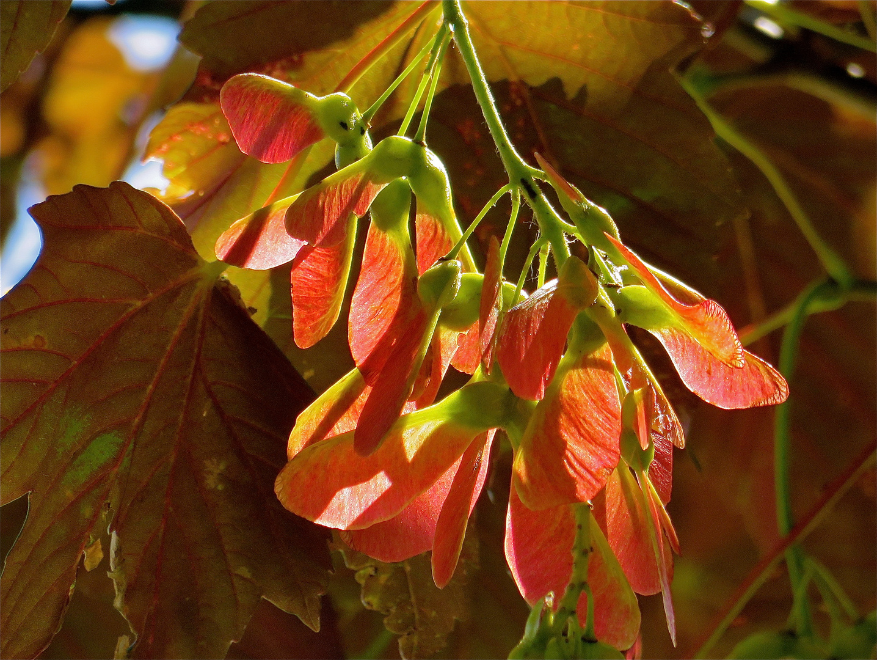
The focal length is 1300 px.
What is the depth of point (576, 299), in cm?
19.1
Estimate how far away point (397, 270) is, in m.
0.21
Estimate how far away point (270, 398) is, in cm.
25.3
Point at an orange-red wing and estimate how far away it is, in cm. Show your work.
Location: (380, 471)
Opposite edges: (285, 506), (490, 420)
Size in pixels = √((490 − 285)² + (506 − 420)²) = 222 px
Real size ≈ 3.4 cm
Distance = focal length × real size / size in pixels = 1300 × 3.4 / 222 = 19.9 cm
